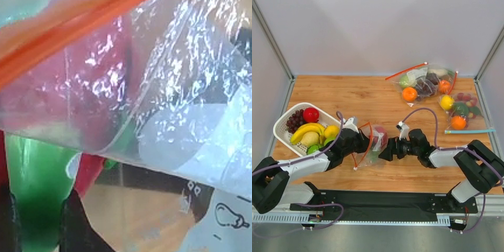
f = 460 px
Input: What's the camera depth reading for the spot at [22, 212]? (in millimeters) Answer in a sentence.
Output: From the lens, the spot at [22, 212] is about 119 mm away.
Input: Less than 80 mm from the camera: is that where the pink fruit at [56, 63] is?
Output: no
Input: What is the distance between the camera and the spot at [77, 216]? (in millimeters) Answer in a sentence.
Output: The range from the camera to the spot at [77, 216] is 118 mm.
